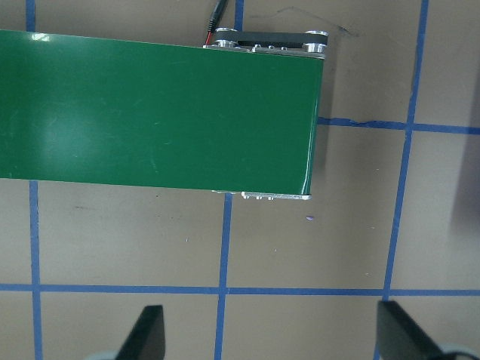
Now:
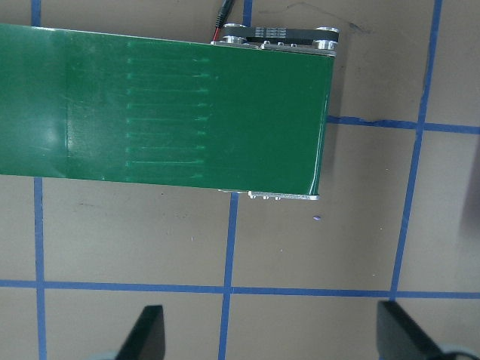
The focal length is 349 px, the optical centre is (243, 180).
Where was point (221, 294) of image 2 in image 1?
[216, 295]
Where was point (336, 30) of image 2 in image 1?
[325, 33]
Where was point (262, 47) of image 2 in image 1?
[253, 51]
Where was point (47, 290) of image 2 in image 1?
[42, 293]
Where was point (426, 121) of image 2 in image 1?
[415, 121]
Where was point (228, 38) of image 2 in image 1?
[220, 42]
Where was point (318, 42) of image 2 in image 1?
[308, 45]
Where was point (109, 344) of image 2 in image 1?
[106, 347]
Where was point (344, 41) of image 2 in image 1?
[333, 44]
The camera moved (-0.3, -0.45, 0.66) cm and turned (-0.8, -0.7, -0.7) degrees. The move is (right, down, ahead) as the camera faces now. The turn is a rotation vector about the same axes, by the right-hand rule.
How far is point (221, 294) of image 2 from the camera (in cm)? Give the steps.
Same point in image 1: (216, 295)
Lens distortion: small
With the camera's turn undone = (216, 295) rotated by (0.8, 0.7, 0.7) degrees = (219, 289)
Shift in y = 289 − 294 = -5 px, too small to triangulate
Depth ≈ 47.6 cm
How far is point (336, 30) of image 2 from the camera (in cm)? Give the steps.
Same point in image 1: (325, 33)
Lens distortion: small
With the camera's turn undone = (325, 33) rotated by (0.8, 0.7, 0.7) degrees = (332, 28)
Shift in x = 332 − 336 = -4 px, too small to triangulate
Depth ≈ 35.4 cm
